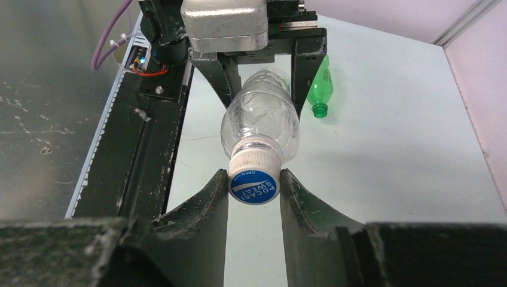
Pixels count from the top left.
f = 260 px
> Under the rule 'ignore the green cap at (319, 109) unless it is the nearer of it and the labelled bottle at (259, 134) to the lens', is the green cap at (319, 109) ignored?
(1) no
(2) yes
(2)
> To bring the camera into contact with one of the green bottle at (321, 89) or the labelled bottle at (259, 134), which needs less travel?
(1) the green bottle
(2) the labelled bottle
(2)
